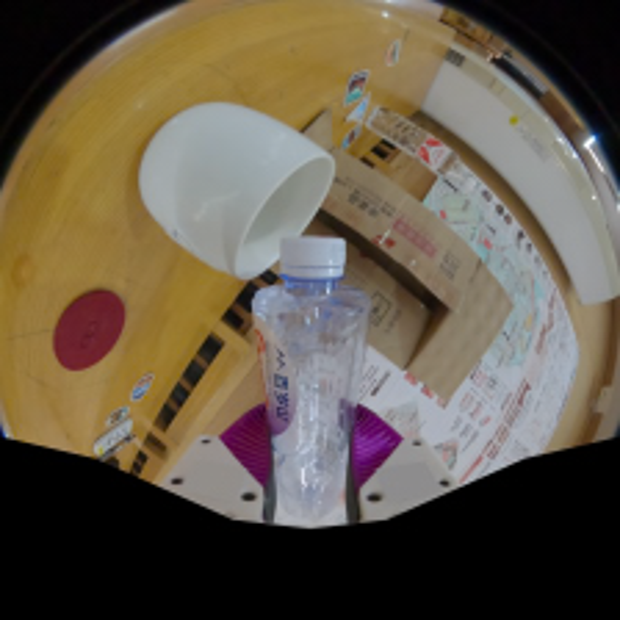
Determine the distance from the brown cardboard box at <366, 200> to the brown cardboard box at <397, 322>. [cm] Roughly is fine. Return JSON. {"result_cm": 19}
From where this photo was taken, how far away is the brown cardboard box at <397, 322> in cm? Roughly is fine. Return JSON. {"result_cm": 36}
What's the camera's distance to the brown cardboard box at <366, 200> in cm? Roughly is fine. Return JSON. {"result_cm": 31}
